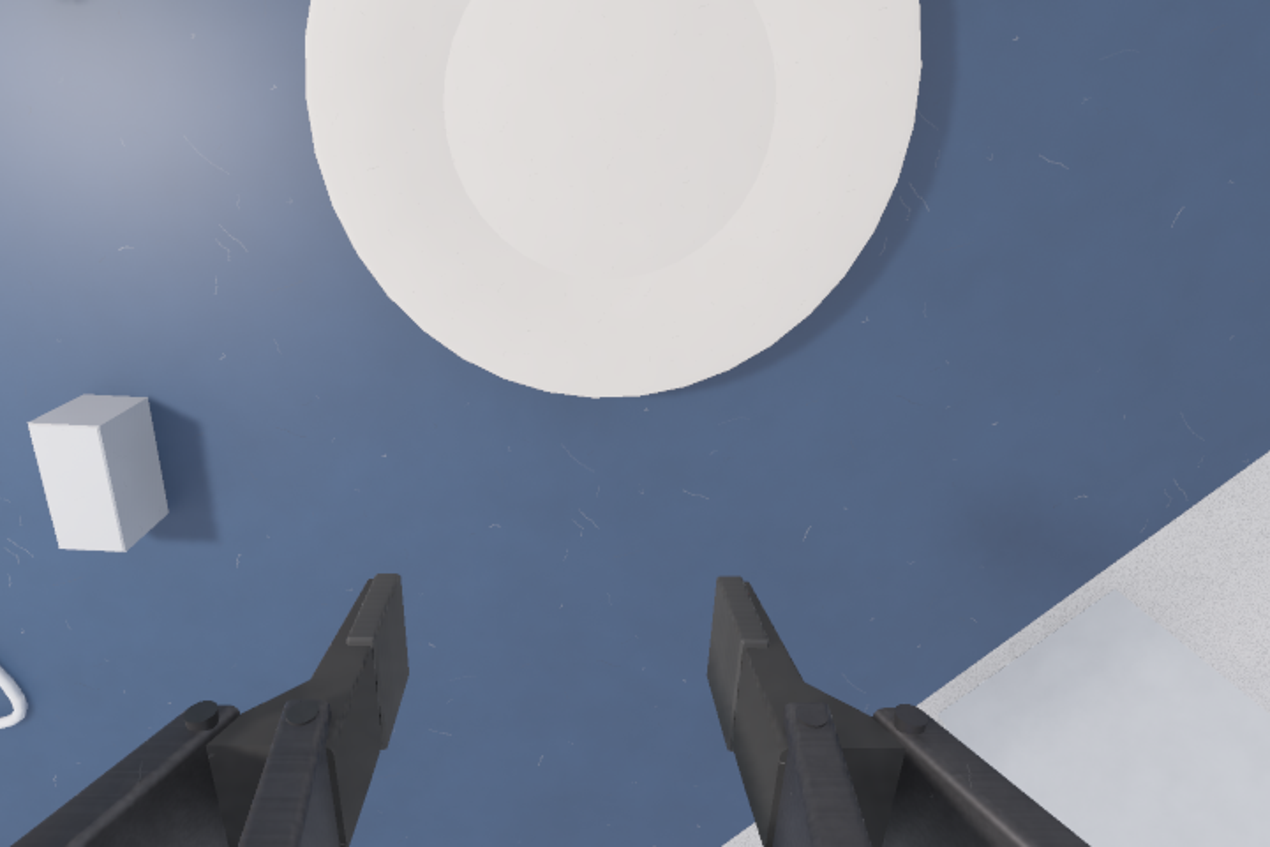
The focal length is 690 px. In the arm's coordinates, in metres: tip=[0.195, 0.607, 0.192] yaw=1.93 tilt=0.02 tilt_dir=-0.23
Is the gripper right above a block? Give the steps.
Block: at (99, 472)
Spot straight below the gripper: (564, 378)
Error right in the picture ≈ -0.199 m
Error up in the picture ≈ -0.038 m
Picture right, in the arm's axes = (cos(yaw), sin(yaw)) = (cos(1.93), sin(1.93)) = (-0.352, 0.936)
Picture up, in the arm's axes = (-sin(yaw), cos(yaw)) = (-0.936, -0.352)
Move = error right × picture right + error up × picture up = -0.199 × (-0.352, 0.936) + (-0.038) × (-0.936, -0.352) = (0.106, -0.173) m
Target = tip + move = (0.195, 0.607) + (0.106, -0.173) = (0.301, 0.434) m
Length of the move = √(0.106² + (-0.173)²) = 0.203 m
Lined up (within 0.02 m)? 0.203 ≥ 0.02, so no
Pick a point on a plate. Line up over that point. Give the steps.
Plate: at (611, 170)
Spot straight below the gripper: (564, 378)
Error right in the picture ≈ 0.018 m
Error up in the picture ≈ 0.085 m
Picture right, in the arm's axes = (cos(yaw), sin(yaw)) = (cos(1.93), sin(1.93)) = (-0.352, 0.936)
Picture up, in the arm's axes = (-sin(yaw), cos(yaw)) = (-0.936, -0.352)
Move = error right × picture right + error up × picture up = 0.018 × (-0.352, 0.936) + 0.085 × (-0.936, -0.352) = (-0.086, -0.013) m
Target = tip + move = (0.195, 0.607) + (-0.086, -0.013) = (0.109, 0.594) m
Length of the move = √((-0.086)² + (-0.013)²) = 0.087 m
Lined up already (within 0.02 m)? 0.087 ≥ 0.02, so no
